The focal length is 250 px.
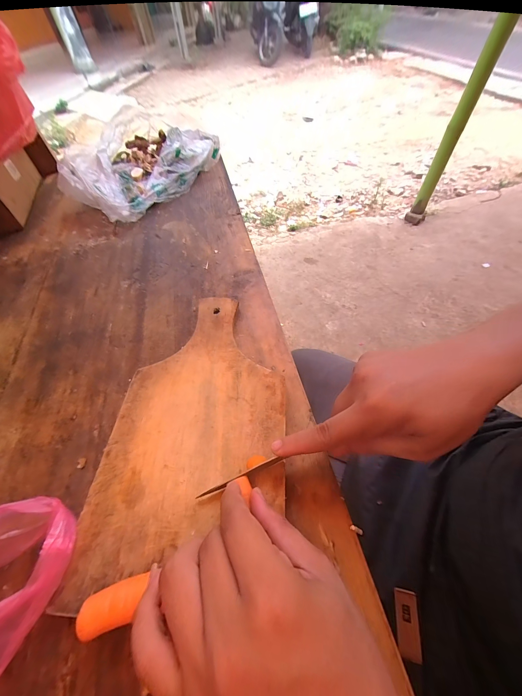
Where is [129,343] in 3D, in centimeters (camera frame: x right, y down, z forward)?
(-16.6, -0.5, 31.6)

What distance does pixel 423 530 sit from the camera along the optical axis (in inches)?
12.19

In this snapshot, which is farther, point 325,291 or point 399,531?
point 325,291

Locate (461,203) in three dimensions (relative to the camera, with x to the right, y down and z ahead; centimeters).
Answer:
(131.1, -94.3, 164.0)

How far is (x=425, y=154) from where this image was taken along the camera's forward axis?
204.7 cm

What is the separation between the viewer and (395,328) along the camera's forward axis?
1270mm

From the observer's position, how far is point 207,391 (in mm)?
261

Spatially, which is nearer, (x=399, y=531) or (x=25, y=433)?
(x=25, y=433)

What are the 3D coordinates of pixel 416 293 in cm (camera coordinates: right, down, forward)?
(82.9, -28.8, 133.9)

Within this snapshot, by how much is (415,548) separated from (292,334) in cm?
103.4

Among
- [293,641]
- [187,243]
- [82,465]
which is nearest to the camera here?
[293,641]

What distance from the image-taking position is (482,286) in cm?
128.5

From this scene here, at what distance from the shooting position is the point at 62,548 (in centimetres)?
17.8

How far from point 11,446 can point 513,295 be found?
1.78 meters

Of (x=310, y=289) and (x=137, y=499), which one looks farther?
(x=310, y=289)

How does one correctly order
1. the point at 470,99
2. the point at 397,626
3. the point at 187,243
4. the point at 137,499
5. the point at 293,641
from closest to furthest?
1. the point at 293,641
2. the point at 137,499
3. the point at 397,626
4. the point at 187,243
5. the point at 470,99

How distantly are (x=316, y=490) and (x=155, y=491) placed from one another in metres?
0.14

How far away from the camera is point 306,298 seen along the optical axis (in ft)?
4.60

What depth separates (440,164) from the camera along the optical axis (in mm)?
1439

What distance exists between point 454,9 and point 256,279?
1.98m

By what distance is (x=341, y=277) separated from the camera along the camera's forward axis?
1.46 metres

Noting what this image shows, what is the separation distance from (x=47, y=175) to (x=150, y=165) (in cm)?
29.0

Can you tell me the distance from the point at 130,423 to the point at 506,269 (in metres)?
1.84
